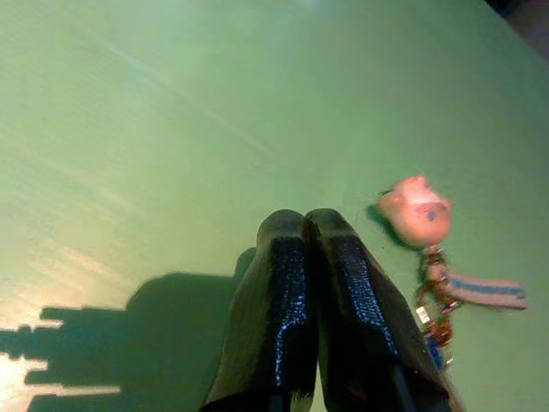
### Estimate depth: the small pink charm at column 415, row 211. A rough figure will do.
0.16 meters

### Estimate depth: the surface at column 34, row 81. A rough figure will do.
0.12 meters

### Estimate depth: the surface at column 14, row 179. A rough figure will do.
0.10 meters

### Estimate depth: the surface at column 45, row 301. A rough figure will do.
0.09 meters

### Estimate depth: the surface at column 65, row 319. A rough figure will do.
0.10 meters

### Estimate depth: the surface at column 115, row 225. A rough figure will do.
0.11 meters

